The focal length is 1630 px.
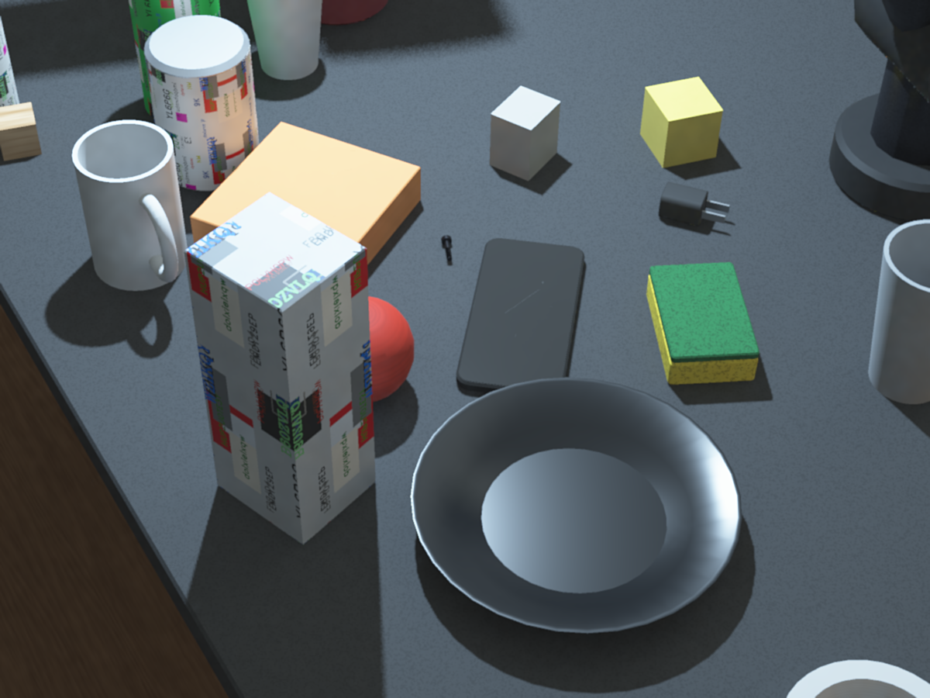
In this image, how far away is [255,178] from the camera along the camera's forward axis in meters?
1.171

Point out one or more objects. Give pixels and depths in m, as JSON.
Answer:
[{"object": "plate", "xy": [576, 505], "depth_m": 0.997}, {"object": "mug", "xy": [131, 206], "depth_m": 1.080}]

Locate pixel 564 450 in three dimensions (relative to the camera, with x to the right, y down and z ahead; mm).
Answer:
(63, 64, 1028)

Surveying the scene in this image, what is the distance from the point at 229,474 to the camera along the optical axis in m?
0.989

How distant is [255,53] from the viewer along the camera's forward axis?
1.334 meters

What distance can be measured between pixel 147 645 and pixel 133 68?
0.680 metres

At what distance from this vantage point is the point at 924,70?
1.101 m

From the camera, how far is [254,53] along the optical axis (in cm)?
133.4

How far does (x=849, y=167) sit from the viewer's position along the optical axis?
1.199 metres

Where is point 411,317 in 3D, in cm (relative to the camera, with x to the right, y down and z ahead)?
(-3.7, -2.1, 111.7)

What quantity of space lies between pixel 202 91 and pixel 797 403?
461 mm

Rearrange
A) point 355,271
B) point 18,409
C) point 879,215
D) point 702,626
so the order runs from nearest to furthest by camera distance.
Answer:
point 355,271, point 702,626, point 879,215, point 18,409

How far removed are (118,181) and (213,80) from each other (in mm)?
117

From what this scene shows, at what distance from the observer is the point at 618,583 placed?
955 millimetres

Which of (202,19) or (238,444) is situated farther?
(202,19)

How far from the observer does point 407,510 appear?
99.7 cm

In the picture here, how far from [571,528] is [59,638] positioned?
0.918m

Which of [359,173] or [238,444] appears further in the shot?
[359,173]
